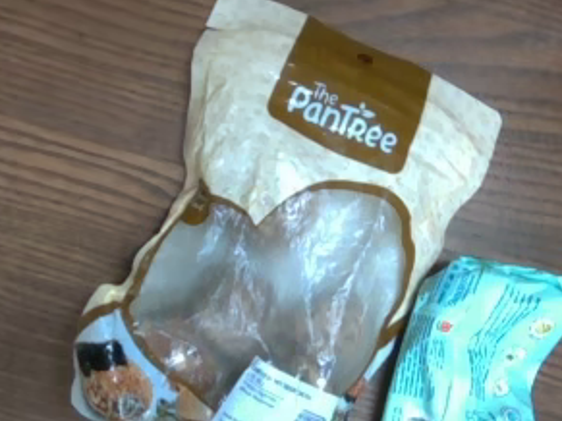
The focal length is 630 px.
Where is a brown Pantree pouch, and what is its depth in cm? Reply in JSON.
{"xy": [232, 344], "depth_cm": 27.6}
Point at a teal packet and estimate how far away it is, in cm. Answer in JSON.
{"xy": [499, 311], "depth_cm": 28.6}
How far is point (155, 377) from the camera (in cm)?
27.7
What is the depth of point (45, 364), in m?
0.302
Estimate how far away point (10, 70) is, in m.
0.303
